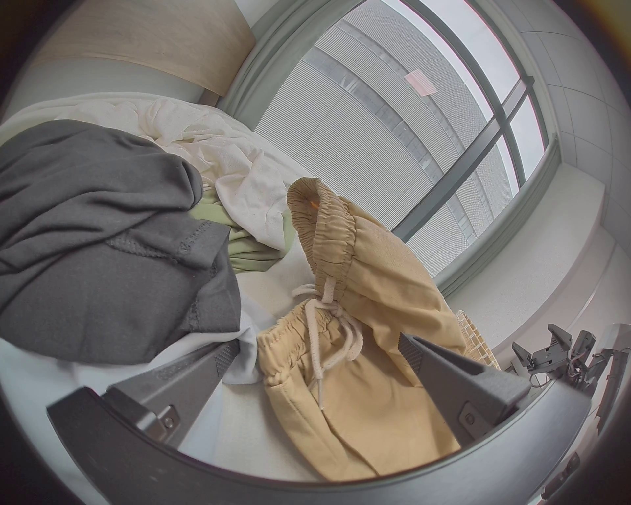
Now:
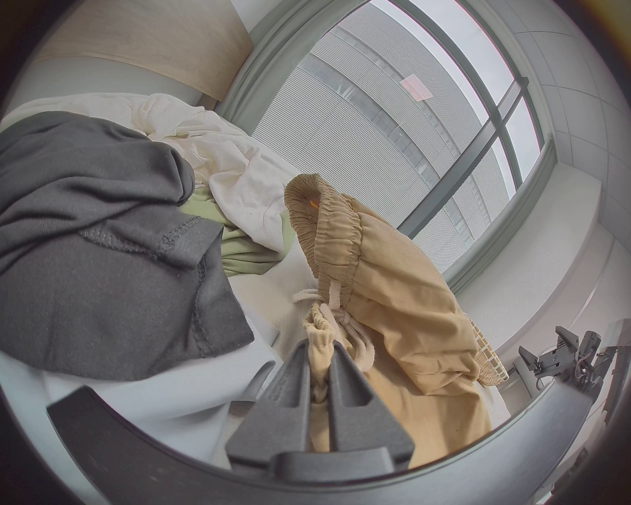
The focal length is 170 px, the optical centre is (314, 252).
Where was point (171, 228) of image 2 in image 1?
[187, 235]
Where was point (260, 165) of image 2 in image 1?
[263, 167]
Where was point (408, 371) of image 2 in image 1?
[397, 363]
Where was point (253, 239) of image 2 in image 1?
[257, 239]
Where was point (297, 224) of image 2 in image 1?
[298, 224]
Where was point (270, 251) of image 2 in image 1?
[272, 249]
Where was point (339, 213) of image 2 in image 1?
[336, 217]
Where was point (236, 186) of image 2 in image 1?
[240, 188]
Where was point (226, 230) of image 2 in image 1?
[232, 231]
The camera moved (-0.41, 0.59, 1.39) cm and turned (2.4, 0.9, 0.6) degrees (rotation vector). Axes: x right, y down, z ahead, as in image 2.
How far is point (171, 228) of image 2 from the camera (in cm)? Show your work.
Same point in image 1: (187, 235)
Lens distortion: too large to triangulate
Depth by eye ≈ 6.8 cm
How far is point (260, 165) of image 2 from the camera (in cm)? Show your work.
Same point in image 1: (263, 167)
Lens distortion: too large to triangulate
Depth by eye ≈ 20.5 cm
